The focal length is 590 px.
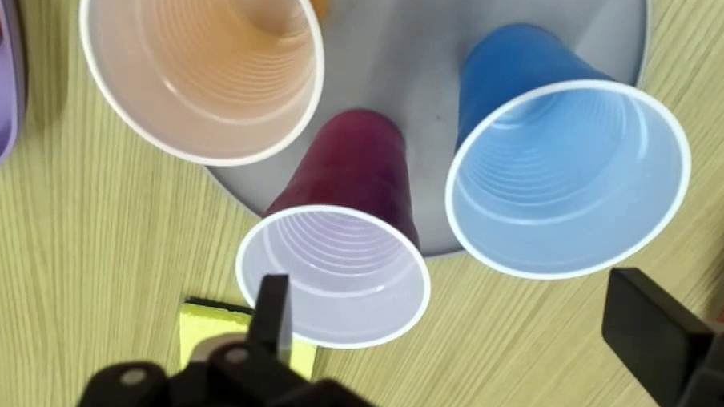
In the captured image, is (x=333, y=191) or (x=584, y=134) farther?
(x=584, y=134)

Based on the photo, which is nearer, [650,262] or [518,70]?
[518,70]

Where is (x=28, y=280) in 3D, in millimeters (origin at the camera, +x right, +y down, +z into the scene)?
(-275, 64, 470)

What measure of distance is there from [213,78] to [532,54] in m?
0.143

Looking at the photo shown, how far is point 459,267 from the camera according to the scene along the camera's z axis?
0.415 metres

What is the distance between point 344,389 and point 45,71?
352 mm

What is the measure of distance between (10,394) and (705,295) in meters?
0.619

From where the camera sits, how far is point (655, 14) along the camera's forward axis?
315 mm

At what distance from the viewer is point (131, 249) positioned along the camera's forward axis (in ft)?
1.439

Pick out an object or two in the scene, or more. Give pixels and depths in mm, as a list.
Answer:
- purple cup (354,163): 285 mm

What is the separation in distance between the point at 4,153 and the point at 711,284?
46.9 centimetres

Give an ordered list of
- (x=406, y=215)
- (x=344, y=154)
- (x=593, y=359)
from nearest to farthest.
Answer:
(x=406, y=215) → (x=344, y=154) → (x=593, y=359)

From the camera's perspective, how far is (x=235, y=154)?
0.248 meters

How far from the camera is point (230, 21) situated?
31.1cm

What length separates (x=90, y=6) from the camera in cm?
21.7

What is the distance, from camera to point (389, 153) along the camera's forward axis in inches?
12.40

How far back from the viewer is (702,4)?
0.310 meters

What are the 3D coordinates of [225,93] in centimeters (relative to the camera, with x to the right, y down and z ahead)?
(-6.3, -5.1, 27.1)
